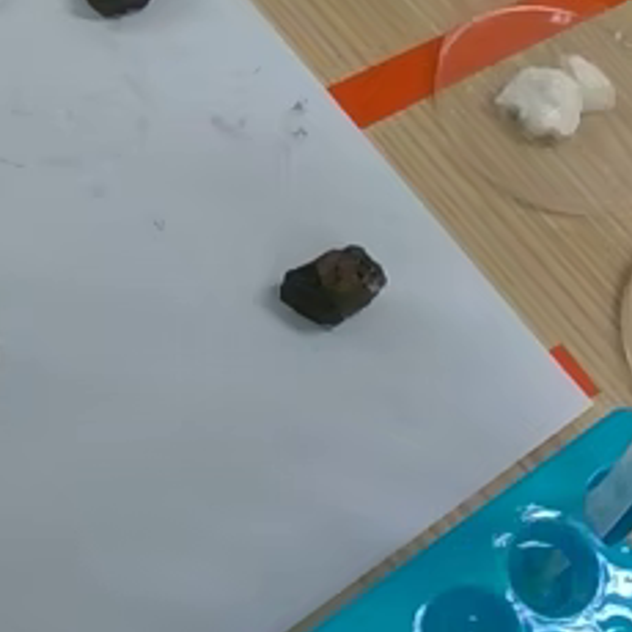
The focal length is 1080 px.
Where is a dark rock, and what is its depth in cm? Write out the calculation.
Location: (339, 284)
Endpoints: (292, 308), (381, 264)
Size in the image = √((381 − 292)² + (308 − 264)²) = 99 px
Physical size ≈ 2.9 cm
Distance from the camera = focal length × physical size ÷ size in the image = 1080 × 2.9 ÷ 99 = 31.6 cm
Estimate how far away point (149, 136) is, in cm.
34.1
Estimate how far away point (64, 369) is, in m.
0.297
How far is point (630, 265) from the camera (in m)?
0.359
